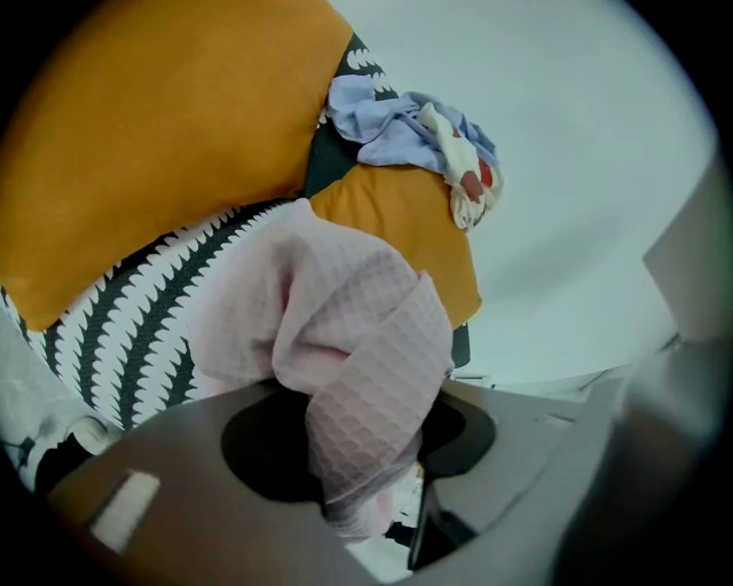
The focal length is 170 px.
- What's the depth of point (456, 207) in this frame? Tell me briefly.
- Approximately 306 millimeters.
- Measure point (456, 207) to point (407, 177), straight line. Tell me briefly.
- Just about 117 millimeters.
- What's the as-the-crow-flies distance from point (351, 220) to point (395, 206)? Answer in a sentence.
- It comes to 88 millimeters.
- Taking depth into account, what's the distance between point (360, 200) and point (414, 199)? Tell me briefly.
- Roughly 102 millimeters.
